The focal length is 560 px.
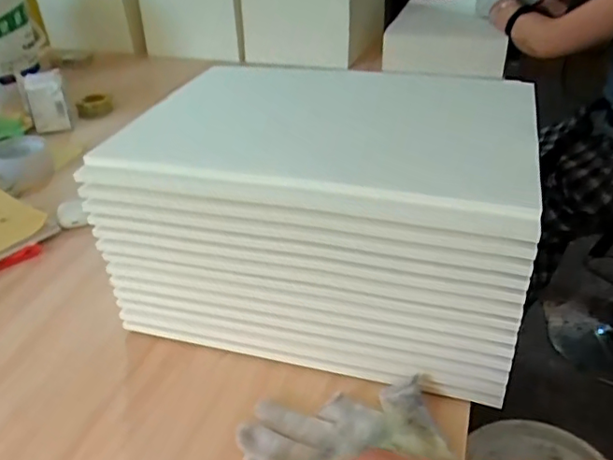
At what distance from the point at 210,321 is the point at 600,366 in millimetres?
1408

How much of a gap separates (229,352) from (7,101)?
0.87m

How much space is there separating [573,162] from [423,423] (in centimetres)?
102.4

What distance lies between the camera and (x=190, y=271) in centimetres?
50.3

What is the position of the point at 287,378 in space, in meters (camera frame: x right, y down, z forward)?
(-0.018, 0.139, 0.527)

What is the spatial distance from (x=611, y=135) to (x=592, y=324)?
2.134ft

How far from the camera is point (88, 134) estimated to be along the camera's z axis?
1116 millimetres

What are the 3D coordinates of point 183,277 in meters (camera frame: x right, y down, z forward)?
(-0.112, 0.043, 0.509)

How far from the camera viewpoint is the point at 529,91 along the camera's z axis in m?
0.60

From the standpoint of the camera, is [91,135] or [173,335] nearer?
[173,335]

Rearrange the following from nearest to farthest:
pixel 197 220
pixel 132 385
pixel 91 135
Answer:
pixel 197 220
pixel 132 385
pixel 91 135

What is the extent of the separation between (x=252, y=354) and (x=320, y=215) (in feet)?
0.61

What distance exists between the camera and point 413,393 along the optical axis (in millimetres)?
468

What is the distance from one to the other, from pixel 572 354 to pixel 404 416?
4.448 ft

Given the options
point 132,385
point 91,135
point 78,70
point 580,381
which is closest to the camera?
point 132,385

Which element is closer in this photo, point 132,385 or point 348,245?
point 348,245

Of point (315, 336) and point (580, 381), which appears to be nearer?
point (315, 336)

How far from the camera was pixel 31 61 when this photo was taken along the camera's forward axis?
121.8 centimetres

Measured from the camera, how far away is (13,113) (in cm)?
111.1

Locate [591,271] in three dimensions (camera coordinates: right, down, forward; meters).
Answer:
(0.806, 0.118, 1.587)

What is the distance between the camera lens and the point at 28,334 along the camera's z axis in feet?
1.91

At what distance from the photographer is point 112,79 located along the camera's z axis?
134.8 centimetres

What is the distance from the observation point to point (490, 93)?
2.032 feet
